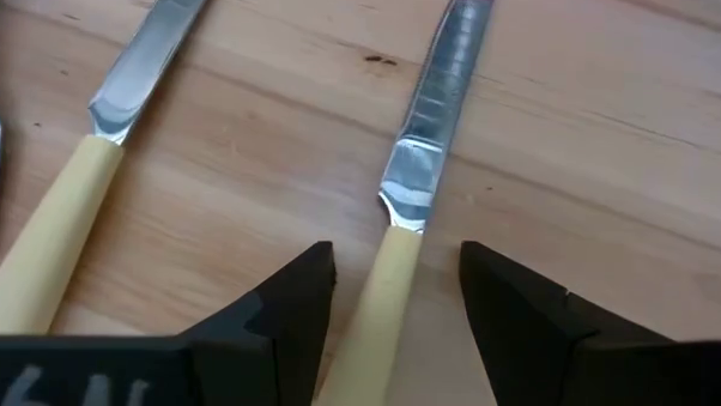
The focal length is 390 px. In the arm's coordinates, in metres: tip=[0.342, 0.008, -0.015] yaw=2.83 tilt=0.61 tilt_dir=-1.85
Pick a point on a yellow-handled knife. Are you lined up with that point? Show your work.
Yellow-handled knife: at (418, 171)
Spot straight below the gripper: (398, 258)
Gap right in the picture: about 0.005 m
Gap up in the picture: about 0.024 m
Picture right, in the arm's axes = (cos(yaw), sin(yaw)) = (cos(2.83), sin(2.83)) = (-0.952, 0.307)
Picture up, in the arm's axes = (-sin(yaw), cos(yaw)) = (-0.307, -0.952)
Move = gap right * picture right + gap up * picture up = 0.005 * (-0.952, 0.307) + 0.024 * (-0.307, -0.952) = (-0.012, -0.021) m
New position = tip + move = (0.342, 0.008) + (-0.012, -0.021) = (0.330, -0.013) m
Length of the move = sqrt((-0.012)^2 + (-0.021)^2) = 0.024 m
Lined up (within 0.02 m)? 0.024 >= 0.02, so no
